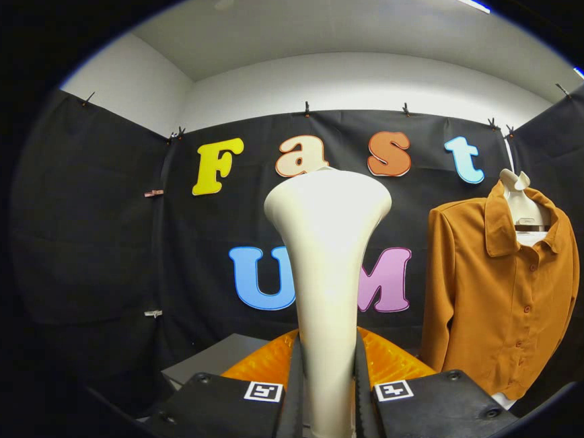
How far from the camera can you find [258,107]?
1.152 m

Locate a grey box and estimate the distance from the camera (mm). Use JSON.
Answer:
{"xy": [218, 360], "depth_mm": 430}

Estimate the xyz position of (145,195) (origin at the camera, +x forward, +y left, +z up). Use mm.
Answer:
(1022, 824, 164)

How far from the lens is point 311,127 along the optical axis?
1011mm

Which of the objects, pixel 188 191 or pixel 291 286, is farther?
pixel 188 191

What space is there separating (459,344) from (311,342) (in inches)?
14.06

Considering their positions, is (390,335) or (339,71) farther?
(339,71)

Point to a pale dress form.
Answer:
(520, 205)

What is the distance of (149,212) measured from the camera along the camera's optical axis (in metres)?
1.040

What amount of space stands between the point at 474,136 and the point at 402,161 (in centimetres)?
50.8

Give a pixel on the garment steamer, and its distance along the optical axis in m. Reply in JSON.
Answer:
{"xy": [327, 251], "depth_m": 0.114}

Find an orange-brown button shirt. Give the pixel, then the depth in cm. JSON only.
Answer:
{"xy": [500, 286], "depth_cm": 23.9}

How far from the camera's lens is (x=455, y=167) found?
0.782 m

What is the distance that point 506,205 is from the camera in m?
0.252

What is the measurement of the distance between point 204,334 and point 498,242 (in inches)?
49.17

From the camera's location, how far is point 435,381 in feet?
0.153

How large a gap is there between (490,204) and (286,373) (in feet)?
1.435

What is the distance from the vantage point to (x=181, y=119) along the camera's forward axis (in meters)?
1.339

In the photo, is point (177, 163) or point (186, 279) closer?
point (186, 279)

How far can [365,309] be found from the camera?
0.766m

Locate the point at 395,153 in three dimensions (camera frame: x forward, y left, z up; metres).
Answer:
(0.878, -0.455, 0.350)
